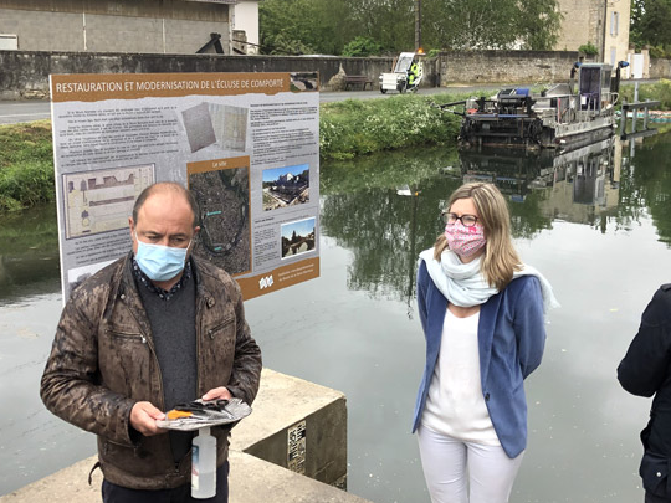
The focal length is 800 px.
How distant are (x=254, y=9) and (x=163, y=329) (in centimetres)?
3541

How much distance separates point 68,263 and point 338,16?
41558 millimetres

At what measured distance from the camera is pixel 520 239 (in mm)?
11839

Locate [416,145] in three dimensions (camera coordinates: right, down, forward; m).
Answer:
(2.44, -3.17, 23.96)

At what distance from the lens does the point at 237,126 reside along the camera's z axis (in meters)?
3.67

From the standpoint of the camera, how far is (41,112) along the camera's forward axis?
55.2ft

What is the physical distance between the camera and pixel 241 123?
3.69 m

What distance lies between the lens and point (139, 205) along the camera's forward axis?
93.5 inches

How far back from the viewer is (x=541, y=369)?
6412 mm

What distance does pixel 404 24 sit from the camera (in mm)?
41590

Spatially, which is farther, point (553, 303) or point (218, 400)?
point (553, 303)

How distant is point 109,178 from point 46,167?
10781mm

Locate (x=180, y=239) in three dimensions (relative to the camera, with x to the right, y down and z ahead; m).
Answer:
(-0.45, -0.04, 2.33)

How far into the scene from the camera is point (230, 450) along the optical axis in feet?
12.8

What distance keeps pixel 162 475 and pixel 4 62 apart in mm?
19537

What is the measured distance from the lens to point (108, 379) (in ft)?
7.57

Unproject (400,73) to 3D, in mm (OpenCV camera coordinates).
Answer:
(2540, -6920, 31057)

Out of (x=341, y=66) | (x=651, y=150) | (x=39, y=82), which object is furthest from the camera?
(x=341, y=66)

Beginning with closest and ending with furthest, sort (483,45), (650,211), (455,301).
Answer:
(455,301) < (650,211) < (483,45)

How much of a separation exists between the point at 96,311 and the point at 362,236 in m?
9.64

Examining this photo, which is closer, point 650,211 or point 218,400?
point 218,400

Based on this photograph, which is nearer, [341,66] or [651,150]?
[651,150]

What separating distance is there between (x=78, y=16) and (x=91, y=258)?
85.2 ft
